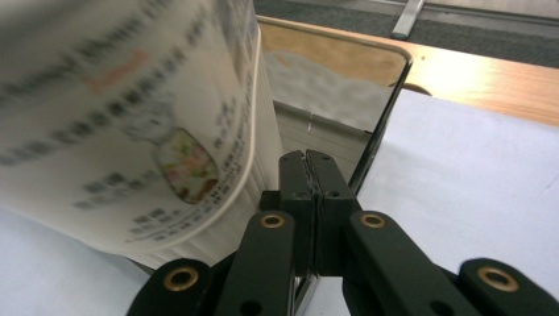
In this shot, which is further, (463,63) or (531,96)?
(463,63)

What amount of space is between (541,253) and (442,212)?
0.172ft

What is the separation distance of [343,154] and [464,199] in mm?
82

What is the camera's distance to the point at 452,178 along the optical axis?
19.0 cm

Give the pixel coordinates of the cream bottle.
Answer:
(124, 111)

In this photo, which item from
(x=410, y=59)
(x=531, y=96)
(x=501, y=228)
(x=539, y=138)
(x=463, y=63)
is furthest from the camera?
(x=463, y=63)

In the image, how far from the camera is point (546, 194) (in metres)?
0.177

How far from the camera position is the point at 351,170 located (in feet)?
0.658

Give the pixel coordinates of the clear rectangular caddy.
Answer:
[369, 99]

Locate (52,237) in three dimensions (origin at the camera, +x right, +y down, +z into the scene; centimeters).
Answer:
(-16.1, 5.7, 20.2)

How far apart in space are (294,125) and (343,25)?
1.255 m

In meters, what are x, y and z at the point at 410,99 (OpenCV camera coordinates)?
(0.106, -0.047, 0.230)

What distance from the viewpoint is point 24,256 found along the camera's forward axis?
7.74 inches

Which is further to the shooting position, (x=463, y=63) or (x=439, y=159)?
(x=463, y=63)

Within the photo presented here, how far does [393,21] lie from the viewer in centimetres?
127.0

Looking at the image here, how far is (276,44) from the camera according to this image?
19.4cm

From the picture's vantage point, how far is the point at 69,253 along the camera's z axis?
0.194 meters

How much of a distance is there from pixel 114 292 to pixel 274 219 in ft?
0.523

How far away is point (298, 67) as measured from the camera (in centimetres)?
20.2
